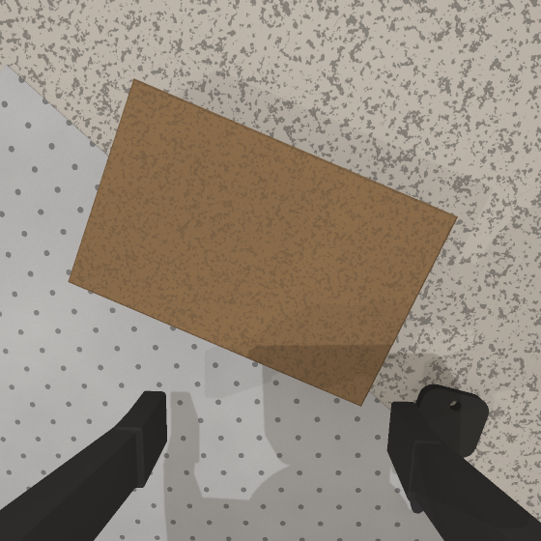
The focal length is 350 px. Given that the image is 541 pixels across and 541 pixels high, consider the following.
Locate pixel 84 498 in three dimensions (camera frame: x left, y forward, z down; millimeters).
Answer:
(43, 81, 53)

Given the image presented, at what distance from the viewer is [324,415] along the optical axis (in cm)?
13.7

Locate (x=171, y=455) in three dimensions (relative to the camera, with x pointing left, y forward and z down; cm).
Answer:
(4.1, 14.4, 7.7)

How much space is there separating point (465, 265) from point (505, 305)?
0.85 inches

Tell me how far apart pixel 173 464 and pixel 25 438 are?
0.06m

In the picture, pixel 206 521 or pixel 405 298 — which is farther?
pixel 206 521

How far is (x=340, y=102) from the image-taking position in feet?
0.39

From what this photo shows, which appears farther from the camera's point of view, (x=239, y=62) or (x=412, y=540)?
(x=412, y=540)

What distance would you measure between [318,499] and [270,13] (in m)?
0.18

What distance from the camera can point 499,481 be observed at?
0.14 metres

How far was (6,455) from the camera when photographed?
14.9 centimetres

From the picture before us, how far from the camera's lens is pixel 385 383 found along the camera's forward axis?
134 millimetres

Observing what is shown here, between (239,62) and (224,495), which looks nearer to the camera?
(239,62)

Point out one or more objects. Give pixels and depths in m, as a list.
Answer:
- key (453, 418): 0.130 m
- box (255, 243): 0.106 m

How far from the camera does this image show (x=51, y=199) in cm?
13.1

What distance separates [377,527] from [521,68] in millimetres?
180

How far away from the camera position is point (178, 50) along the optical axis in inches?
4.75

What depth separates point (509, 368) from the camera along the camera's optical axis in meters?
0.13
